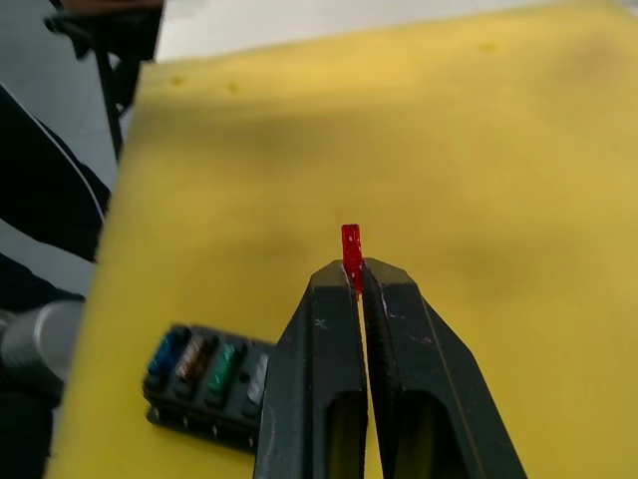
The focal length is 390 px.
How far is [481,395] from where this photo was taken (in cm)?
6.0

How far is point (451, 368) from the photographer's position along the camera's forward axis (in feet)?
0.205

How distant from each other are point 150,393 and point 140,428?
0.102 feet

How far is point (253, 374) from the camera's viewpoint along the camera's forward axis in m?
0.166

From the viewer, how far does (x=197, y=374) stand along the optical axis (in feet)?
0.551

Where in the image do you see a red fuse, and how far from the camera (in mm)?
(349, 244), 98 mm

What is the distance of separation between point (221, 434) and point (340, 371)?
0.441 ft

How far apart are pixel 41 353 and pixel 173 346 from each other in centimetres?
25.9

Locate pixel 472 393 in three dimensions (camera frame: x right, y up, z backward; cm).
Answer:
(2.4, -2.4, -6.0)

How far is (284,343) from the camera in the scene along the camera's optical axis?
6.8cm

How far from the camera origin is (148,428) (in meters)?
0.183

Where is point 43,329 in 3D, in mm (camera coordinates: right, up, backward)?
(-256, -86, -358)

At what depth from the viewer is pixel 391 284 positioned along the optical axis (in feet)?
0.253

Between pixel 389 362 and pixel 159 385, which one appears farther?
pixel 159 385

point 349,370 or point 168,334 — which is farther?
point 168,334

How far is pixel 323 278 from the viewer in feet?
0.265
